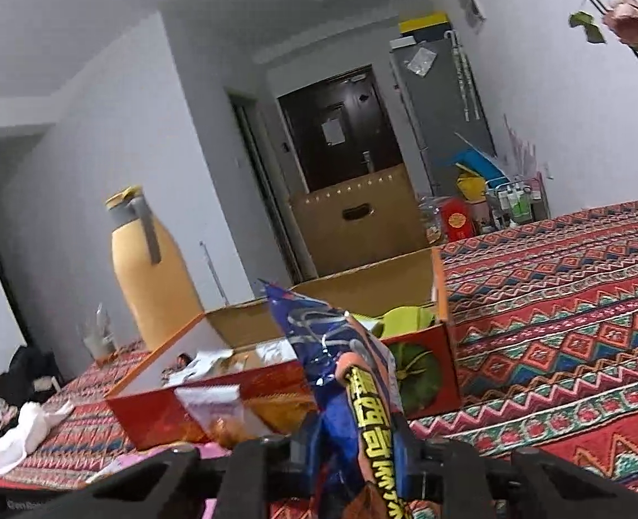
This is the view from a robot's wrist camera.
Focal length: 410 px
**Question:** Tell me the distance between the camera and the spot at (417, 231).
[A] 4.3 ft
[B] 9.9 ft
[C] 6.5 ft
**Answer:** [A]

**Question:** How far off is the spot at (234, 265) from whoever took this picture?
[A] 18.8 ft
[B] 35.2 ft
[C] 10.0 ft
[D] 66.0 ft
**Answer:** [C]

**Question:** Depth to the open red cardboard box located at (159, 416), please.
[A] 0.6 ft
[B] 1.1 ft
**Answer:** [B]

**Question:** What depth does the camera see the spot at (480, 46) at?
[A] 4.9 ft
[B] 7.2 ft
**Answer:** [B]

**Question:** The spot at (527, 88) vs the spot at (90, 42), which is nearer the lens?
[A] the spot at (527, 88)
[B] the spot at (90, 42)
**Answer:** [A]

